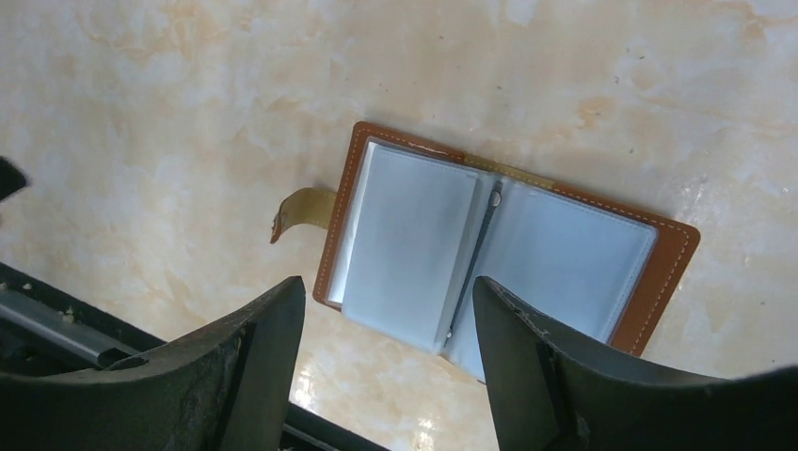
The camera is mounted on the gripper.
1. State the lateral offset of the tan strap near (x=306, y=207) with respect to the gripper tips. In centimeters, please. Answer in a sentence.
With respect to the gripper tips, the lateral displacement of the tan strap near (x=306, y=207) is 4.6 centimeters left.
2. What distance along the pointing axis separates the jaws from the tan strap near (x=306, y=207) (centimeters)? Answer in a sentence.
The remaining forward travel before the fingers are even with the tan strap near (x=306, y=207) is 7.0 centimeters.
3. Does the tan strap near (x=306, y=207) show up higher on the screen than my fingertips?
Yes.
